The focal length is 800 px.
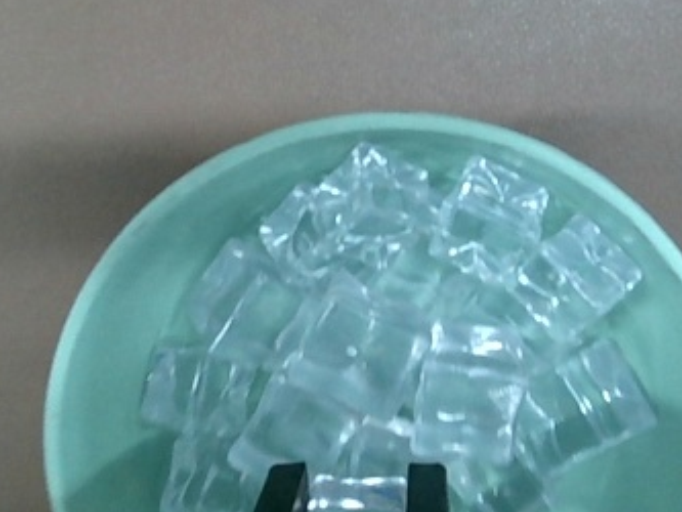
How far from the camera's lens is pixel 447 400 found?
17.3 centimetres

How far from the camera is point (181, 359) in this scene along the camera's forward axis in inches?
7.15

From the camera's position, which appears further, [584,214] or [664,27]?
[664,27]

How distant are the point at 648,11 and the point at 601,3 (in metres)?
0.012

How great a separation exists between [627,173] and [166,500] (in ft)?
0.436

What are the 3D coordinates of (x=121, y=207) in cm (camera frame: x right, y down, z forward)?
(-5.5, -1.2, 20.6)

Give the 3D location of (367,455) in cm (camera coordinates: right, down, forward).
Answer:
(0.6, 4.4, 17.6)

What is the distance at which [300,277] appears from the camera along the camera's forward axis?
6.97 inches

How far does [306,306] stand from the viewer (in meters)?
0.177

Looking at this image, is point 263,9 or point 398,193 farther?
point 263,9

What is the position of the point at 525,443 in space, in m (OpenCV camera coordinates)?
(0.041, 0.041, 0.175)

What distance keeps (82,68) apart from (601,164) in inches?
5.12

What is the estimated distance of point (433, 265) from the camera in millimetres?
170

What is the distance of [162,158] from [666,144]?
0.125 metres

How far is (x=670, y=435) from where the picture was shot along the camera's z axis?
0.160 meters

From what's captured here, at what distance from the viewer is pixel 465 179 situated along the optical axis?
0.159 metres

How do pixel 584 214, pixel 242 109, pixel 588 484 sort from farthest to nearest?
pixel 242 109 → pixel 588 484 → pixel 584 214

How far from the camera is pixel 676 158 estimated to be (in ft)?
0.617

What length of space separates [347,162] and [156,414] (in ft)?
0.234

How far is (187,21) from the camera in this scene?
0.636ft

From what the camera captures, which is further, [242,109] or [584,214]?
[242,109]

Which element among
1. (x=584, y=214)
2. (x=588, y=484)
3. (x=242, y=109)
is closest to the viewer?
(x=584, y=214)
